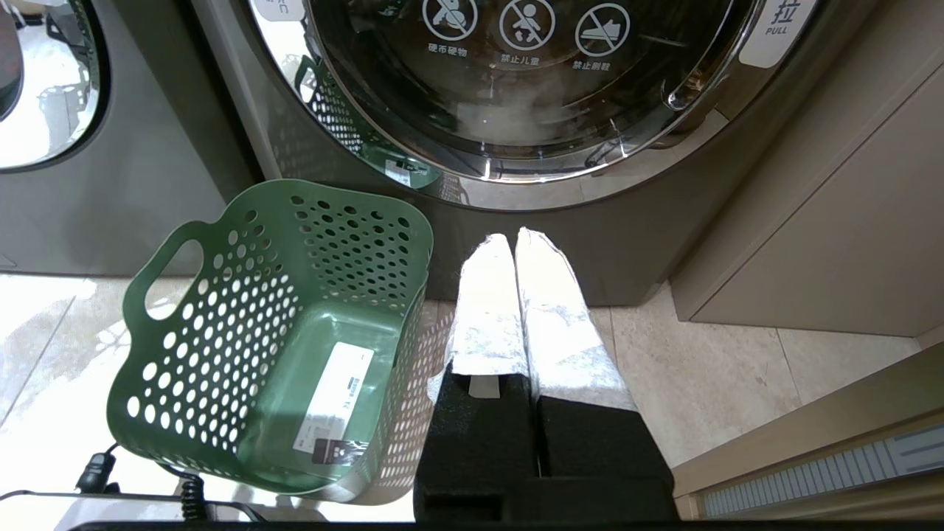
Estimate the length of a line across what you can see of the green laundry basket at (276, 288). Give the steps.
Physical span: about 42.9 cm
Endpoints: (239, 480), (297, 181)
Span in pixels = sqrt((297 - 239)^2 + (480 - 181)^2) = 305 px
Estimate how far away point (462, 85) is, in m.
0.506
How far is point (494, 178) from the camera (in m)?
0.592
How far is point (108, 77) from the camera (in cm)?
53.2
